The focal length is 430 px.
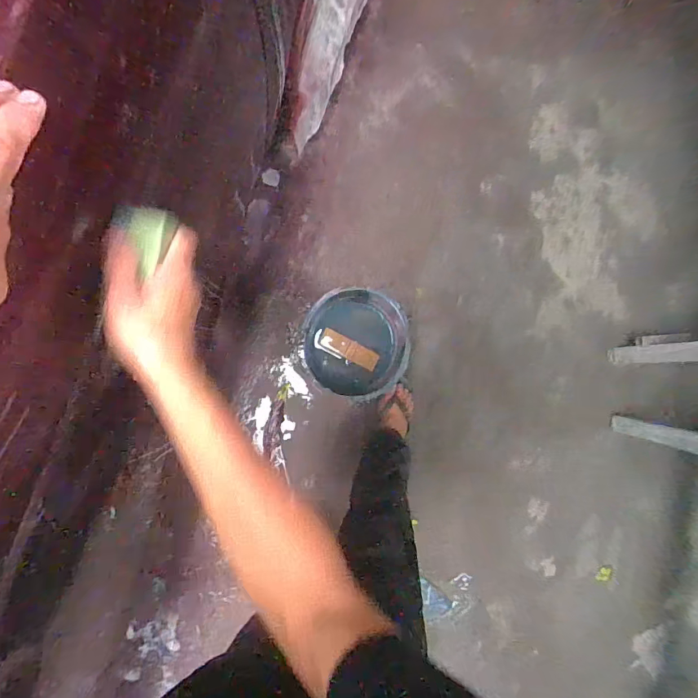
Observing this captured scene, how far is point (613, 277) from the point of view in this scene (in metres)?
1.151

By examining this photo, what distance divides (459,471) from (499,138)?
0.987m

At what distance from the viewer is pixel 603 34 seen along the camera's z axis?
3.562ft

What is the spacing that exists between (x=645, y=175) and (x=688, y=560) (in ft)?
2.955

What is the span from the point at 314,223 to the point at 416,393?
60.4 cm

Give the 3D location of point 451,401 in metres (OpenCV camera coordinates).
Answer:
(0.303, 0.156, 1.269)

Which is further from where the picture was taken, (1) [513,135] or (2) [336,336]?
(1) [513,135]

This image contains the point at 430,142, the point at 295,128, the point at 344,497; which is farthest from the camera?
the point at 430,142

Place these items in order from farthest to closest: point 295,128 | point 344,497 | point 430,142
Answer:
point 430,142, point 344,497, point 295,128

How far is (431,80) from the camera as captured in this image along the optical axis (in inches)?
45.19

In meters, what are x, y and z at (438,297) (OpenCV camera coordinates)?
(0.275, -0.157, 1.318)

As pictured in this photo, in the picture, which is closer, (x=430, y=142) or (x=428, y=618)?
(x=428, y=618)

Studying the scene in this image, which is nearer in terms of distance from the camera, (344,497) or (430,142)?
(344,497)

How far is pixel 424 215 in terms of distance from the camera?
1275 millimetres

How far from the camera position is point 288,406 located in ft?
3.898

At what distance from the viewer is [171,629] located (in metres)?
1.140

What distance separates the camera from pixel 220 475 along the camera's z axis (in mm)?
369

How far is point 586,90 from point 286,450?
4.119ft

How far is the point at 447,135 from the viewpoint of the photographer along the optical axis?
1250 mm

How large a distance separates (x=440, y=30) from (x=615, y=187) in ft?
2.185

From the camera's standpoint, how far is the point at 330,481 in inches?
45.04

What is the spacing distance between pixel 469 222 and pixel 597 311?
0.456 meters

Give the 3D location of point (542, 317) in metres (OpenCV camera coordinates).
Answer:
(0.536, -0.087, 1.192)
